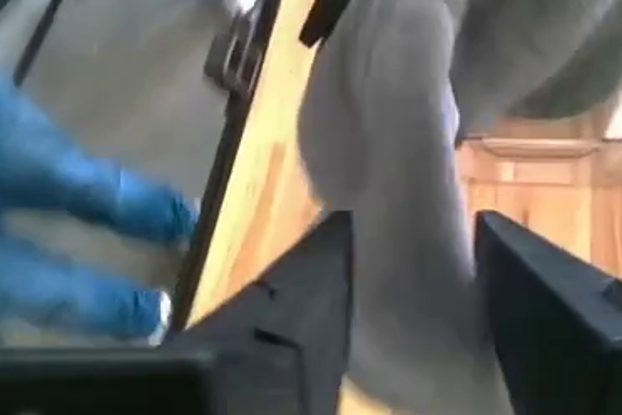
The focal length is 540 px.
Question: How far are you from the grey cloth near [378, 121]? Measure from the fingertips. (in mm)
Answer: 24

